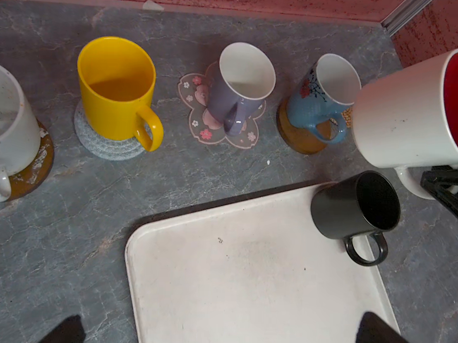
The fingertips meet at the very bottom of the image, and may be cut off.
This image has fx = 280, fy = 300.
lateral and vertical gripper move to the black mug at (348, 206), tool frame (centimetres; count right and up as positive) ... [+17.9, -12.9]
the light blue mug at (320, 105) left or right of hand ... right
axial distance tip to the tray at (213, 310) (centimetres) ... 18.5
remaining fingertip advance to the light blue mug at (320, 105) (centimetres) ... 34.7
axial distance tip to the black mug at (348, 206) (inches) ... 10.4
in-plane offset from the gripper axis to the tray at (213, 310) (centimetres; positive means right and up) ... [-0.8, -22.9]
